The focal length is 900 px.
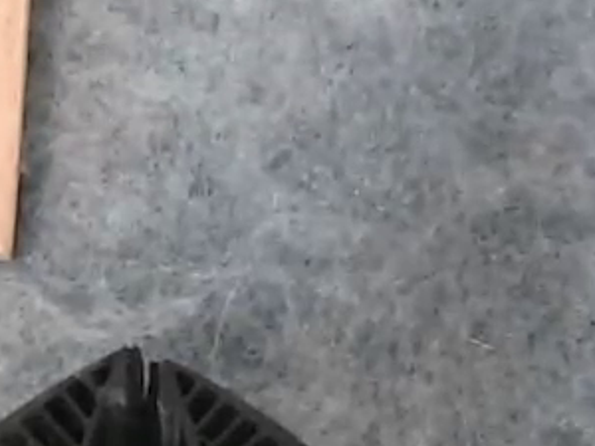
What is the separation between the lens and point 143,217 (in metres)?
0.142

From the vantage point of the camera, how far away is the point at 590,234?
0.165 meters

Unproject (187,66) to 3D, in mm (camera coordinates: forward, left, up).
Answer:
(148, 18, 26)

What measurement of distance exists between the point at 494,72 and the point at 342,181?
1.38 inches

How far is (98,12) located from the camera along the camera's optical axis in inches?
5.69

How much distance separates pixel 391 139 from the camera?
156 millimetres

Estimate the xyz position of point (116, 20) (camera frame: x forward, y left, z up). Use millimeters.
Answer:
(145, 30, 33)

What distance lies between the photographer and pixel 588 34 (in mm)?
170

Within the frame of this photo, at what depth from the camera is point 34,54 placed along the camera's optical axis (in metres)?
0.140

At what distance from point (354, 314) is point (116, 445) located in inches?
1.98

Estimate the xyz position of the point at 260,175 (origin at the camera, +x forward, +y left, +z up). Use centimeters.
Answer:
(14.9, 0.6, 0.8)

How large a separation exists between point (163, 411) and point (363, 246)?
1.99 inches

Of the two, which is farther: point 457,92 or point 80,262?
point 457,92

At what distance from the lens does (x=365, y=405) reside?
0.487 ft

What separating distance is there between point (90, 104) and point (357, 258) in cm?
5.1

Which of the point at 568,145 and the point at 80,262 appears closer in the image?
the point at 80,262

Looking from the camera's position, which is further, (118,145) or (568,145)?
(568,145)

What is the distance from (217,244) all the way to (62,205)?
0.026 meters

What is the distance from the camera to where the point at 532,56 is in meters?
0.166

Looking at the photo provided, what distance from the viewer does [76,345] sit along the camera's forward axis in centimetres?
13.6
